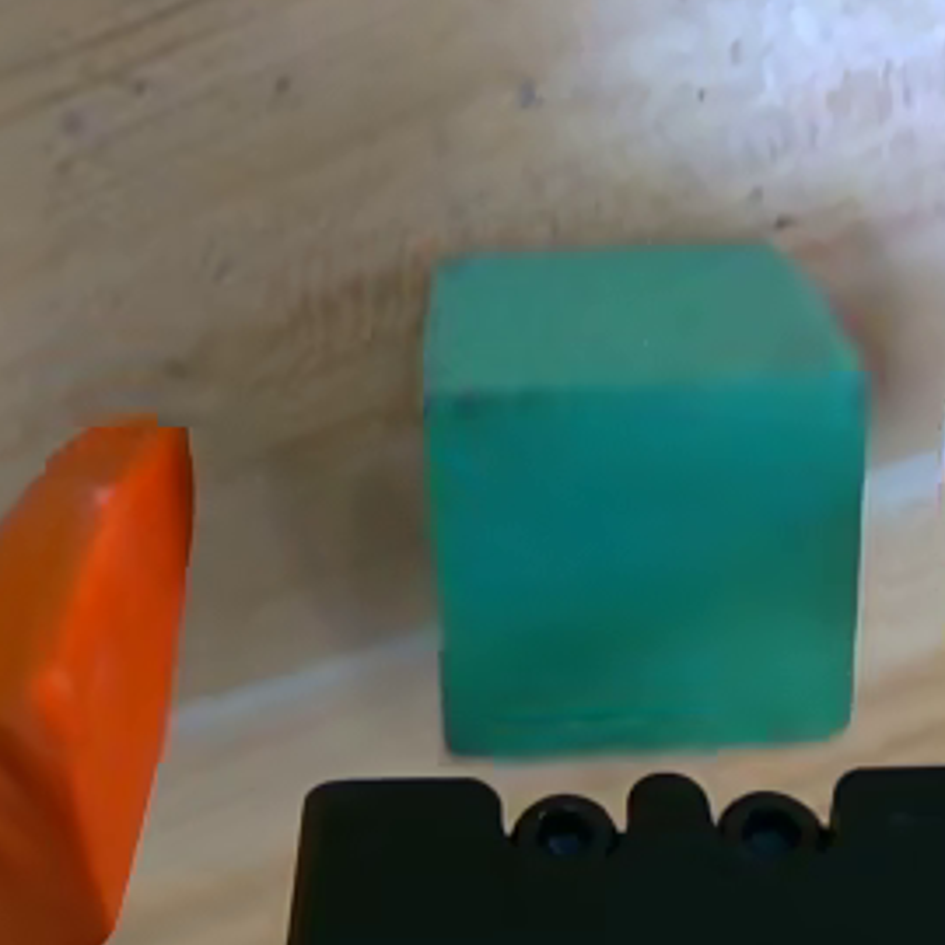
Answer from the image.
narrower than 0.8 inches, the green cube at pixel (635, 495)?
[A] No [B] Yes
A
